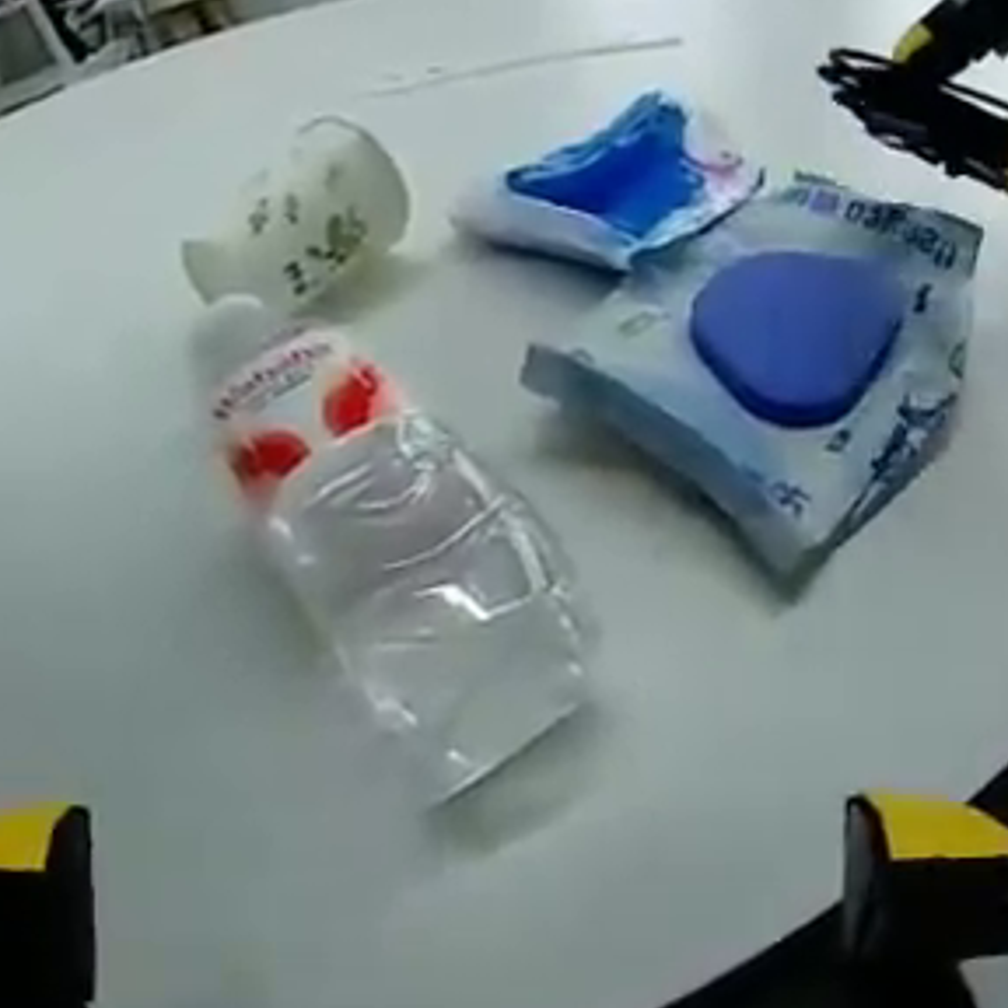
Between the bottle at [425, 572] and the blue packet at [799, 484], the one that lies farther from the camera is the blue packet.
